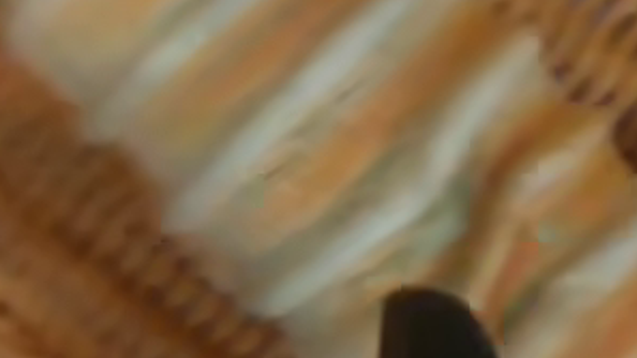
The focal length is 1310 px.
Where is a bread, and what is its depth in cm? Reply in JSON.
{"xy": [352, 136], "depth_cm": 20.8}
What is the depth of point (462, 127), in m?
0.208
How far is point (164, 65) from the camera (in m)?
0.207
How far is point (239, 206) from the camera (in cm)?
21.1
